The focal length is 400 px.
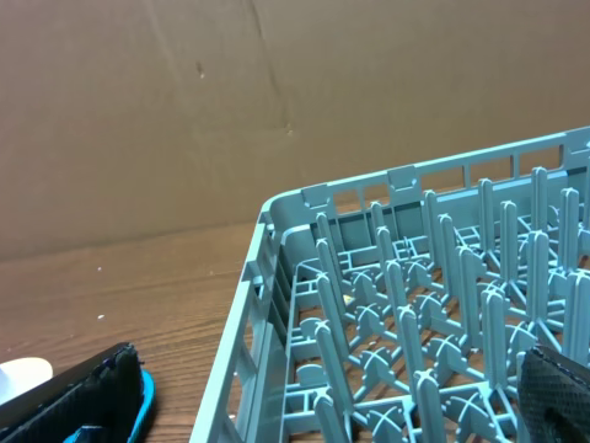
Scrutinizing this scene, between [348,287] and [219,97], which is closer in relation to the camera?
[348,287]

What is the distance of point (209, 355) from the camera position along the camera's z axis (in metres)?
0.40

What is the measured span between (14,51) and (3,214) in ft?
1.02

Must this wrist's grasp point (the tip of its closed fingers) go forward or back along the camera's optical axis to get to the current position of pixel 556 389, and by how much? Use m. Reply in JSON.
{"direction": "back", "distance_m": 0.018}

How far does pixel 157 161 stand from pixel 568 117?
61.6 cm

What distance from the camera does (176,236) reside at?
703 millimetres

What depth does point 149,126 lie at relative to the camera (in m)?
0.64

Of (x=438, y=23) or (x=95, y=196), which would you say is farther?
(x=95, y=196)

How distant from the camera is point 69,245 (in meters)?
0.78

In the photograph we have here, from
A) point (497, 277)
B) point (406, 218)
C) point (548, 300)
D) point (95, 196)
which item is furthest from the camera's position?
point (95, 196)

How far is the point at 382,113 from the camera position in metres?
0.56

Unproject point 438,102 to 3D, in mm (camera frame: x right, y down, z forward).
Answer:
(200, -165, 538)

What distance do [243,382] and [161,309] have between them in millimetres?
282

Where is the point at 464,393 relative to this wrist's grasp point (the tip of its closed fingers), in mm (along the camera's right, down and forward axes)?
(104, 79, 160)

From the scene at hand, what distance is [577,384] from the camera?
70 millimetres

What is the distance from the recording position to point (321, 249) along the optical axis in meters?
0.36

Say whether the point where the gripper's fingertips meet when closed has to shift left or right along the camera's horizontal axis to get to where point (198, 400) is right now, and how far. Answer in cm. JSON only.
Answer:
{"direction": "left", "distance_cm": 9.0}

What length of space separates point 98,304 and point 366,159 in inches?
16.68

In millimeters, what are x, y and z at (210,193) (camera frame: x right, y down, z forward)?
(-137, -46, 671)

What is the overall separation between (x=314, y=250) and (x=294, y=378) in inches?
6.25

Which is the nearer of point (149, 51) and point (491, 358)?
point (491, 358)

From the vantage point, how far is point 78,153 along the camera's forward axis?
682 millimetres

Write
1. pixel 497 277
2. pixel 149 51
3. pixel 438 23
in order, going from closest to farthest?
pixel 497 277 < pixel 438 23 < pixel 149 51

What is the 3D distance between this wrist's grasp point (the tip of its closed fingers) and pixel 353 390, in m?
0.23

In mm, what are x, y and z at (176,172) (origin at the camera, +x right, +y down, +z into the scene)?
(-191, -79, 665)

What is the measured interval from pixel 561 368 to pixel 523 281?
31.0cm

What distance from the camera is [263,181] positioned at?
64.3 cm
